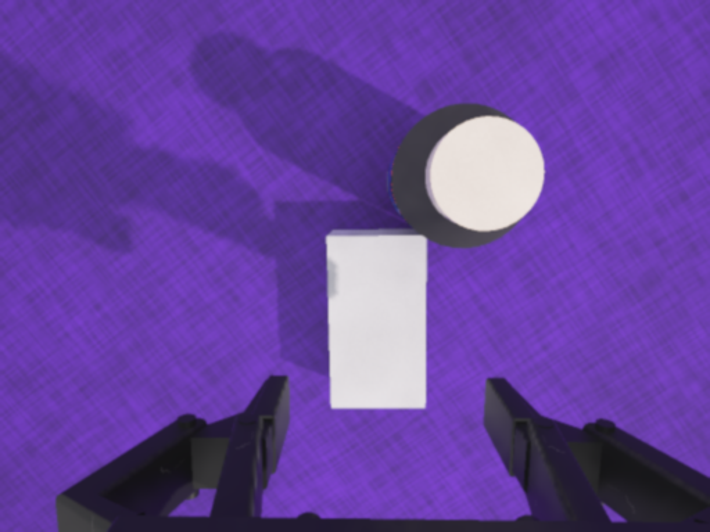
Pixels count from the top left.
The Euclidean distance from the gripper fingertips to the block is 6.6 cm.
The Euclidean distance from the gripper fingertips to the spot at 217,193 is 14.2 cm.
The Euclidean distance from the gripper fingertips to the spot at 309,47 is 16.7 cm.
